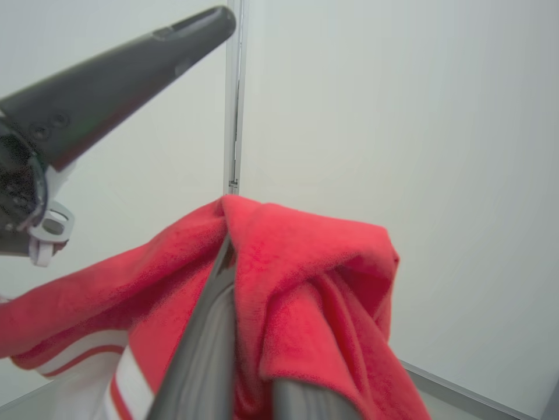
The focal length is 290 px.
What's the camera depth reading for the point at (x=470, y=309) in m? 0.727
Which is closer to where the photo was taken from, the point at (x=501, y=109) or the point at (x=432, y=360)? point at (x=501, y=109)
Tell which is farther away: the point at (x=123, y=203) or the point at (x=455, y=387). point at (x=455, y=387)
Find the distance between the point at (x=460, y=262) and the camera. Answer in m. 0.726
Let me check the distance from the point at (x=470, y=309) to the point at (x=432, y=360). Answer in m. 0.176
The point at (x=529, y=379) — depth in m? 0.682
